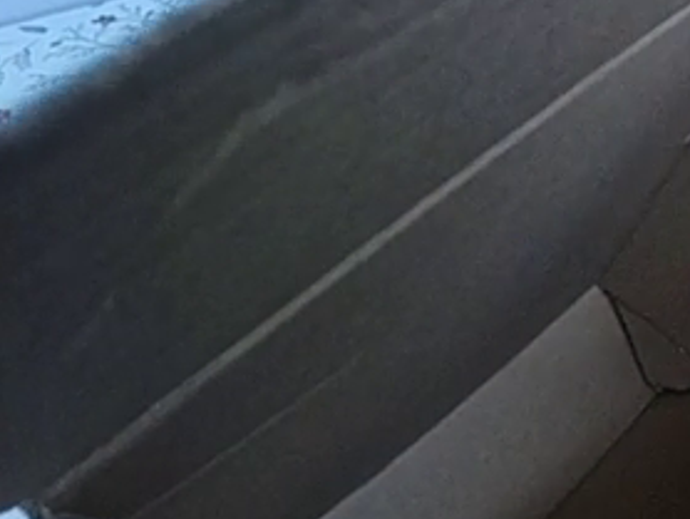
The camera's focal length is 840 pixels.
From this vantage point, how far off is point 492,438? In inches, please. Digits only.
11.7
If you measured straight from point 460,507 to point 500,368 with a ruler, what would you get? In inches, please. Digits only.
2.1
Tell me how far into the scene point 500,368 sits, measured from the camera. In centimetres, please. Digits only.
30.4
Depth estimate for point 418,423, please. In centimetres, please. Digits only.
25.9
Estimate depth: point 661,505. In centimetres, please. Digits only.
27.0
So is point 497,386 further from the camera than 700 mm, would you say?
no
